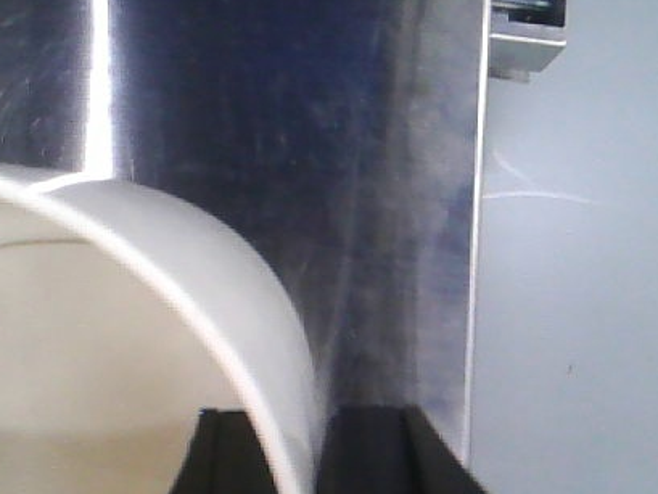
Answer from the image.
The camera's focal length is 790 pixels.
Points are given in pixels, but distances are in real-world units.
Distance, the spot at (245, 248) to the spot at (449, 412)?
5.4 inches

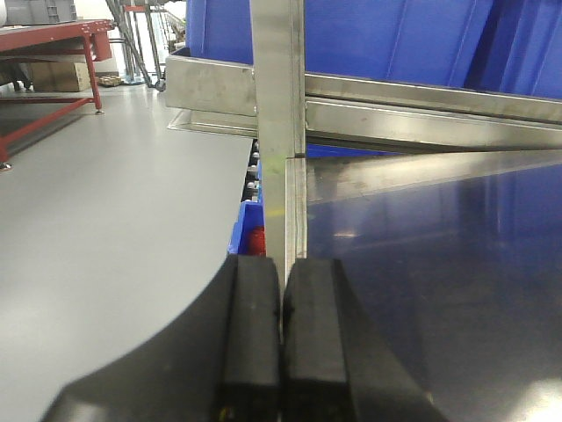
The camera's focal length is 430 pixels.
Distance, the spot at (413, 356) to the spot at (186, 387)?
9.7 inches

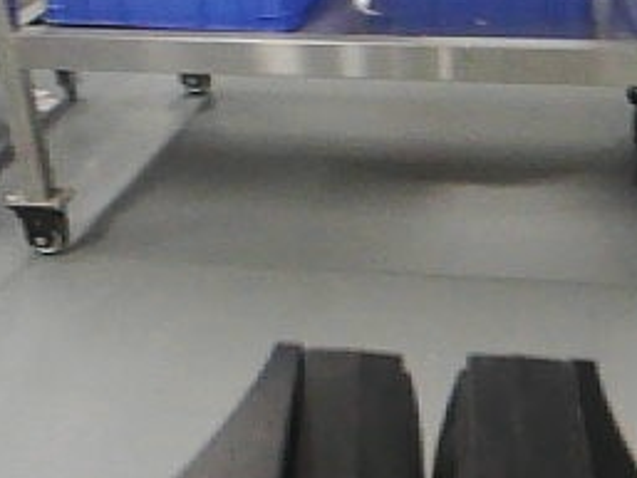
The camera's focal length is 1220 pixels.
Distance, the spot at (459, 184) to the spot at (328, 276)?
15.1 inches

